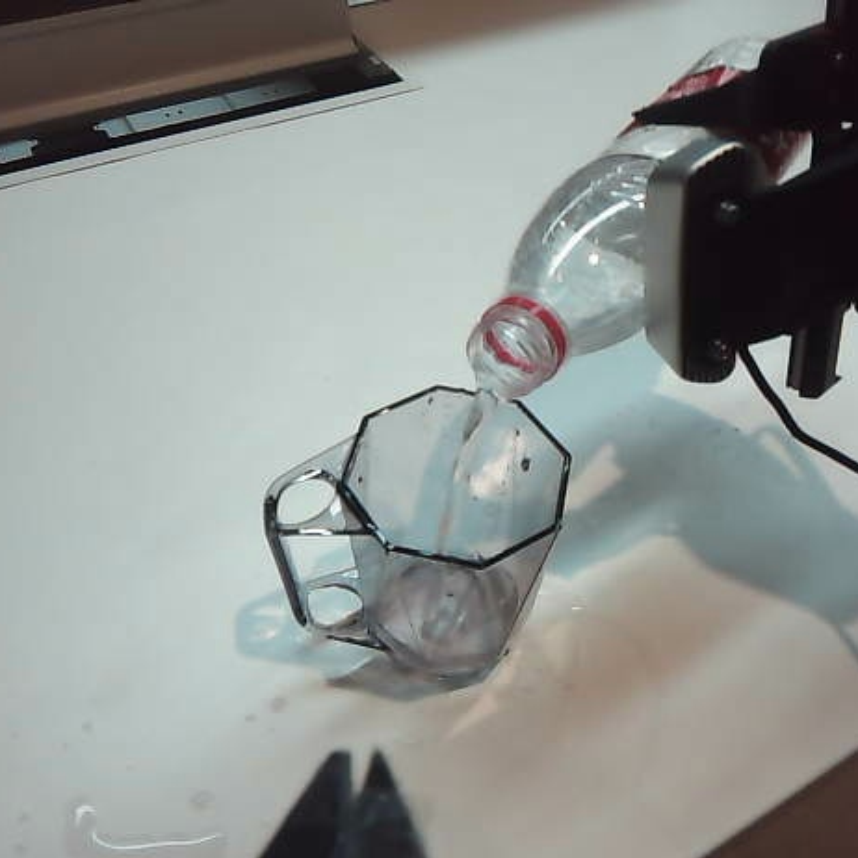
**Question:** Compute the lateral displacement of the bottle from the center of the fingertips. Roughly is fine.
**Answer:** 2 inches right

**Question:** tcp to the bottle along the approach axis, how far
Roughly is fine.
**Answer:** 8 inches

